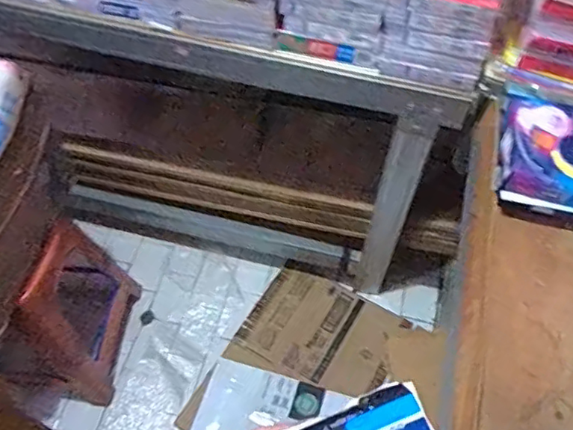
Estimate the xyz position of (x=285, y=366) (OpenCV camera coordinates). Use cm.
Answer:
(0.1, 39.5, 145.9)

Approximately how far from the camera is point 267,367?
4.792 feet

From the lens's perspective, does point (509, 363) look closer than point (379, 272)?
Yes

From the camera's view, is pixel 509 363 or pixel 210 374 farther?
pixel 210 374

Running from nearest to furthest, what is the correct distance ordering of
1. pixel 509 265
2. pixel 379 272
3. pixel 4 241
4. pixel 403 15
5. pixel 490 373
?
pixel 490 373 < pixel 509 265 < pixel 403 15 < pixel 4 241 < pixel 379 272

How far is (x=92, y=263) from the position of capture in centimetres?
148.6

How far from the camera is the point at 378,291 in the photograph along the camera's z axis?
156.9 centimetres

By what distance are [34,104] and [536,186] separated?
2.686ft

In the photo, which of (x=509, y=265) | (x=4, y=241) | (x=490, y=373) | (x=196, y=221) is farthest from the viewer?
(x=196, y=221)

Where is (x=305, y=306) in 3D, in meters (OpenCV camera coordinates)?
(0.057, 0.253, 1.545)

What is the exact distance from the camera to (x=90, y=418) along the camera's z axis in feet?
4.612

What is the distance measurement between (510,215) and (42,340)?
114.4 cm

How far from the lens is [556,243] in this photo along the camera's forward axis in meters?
0.783

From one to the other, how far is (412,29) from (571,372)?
1.770 ft

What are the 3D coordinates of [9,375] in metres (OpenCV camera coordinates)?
(-0.657, 0.384, 1.378)

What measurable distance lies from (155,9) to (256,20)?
17.5cm

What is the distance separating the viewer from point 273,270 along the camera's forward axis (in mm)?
1597

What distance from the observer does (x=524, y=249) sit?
76.4cm

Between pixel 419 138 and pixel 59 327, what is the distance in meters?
0.981

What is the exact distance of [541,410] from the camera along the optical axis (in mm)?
654

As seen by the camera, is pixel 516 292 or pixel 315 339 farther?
pixel 315 339

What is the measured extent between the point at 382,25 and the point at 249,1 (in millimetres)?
212

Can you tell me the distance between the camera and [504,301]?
2.329ft
